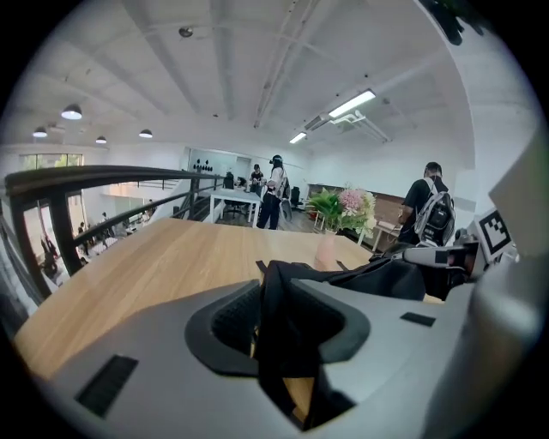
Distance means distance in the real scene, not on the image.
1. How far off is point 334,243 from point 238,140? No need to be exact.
~20 ft.
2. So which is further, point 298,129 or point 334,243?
Point 298,129.
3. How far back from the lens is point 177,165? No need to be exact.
~15 ft.
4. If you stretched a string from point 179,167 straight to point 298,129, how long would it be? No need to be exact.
~17 ft.
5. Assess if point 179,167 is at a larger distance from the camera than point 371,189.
Yes.
